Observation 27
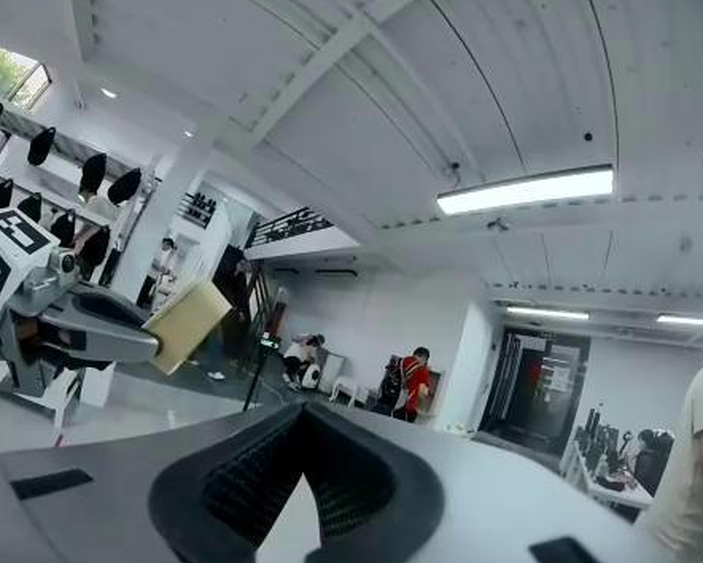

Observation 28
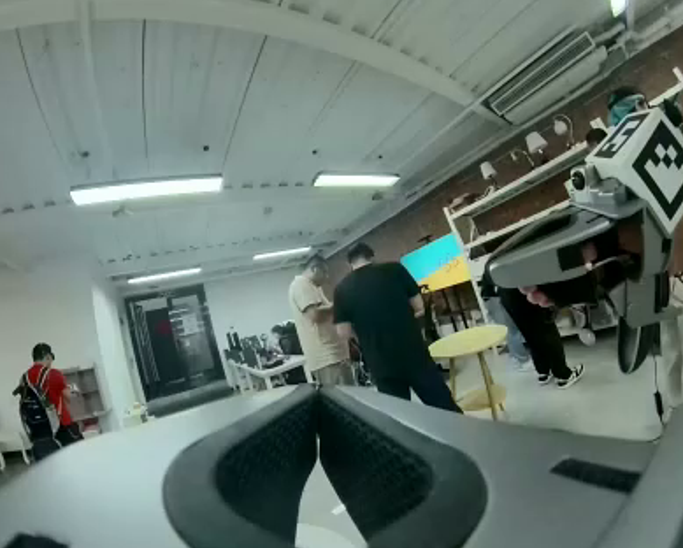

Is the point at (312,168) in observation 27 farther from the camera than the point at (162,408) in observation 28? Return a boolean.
false
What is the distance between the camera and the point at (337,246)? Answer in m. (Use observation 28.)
6.00
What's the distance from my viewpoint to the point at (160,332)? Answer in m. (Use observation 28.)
5.39
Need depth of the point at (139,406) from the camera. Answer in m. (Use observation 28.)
3.23
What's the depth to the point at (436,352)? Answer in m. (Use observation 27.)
3.58
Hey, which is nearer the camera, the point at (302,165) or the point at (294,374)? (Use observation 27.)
point at (302,165)
